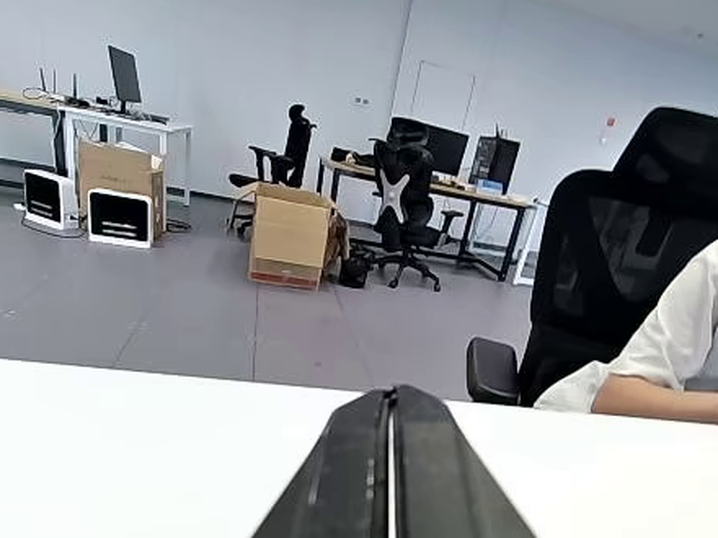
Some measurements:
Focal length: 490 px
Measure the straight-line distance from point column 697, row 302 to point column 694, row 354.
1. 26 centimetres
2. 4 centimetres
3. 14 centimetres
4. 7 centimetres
4
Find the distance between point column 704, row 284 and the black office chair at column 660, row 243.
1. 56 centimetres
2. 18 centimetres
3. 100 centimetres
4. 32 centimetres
4
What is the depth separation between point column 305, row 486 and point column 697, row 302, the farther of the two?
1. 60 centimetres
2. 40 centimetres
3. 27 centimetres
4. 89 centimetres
1
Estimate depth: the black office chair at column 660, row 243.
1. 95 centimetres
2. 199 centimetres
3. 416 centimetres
1
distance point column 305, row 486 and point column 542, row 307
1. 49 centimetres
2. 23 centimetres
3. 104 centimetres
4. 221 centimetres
3
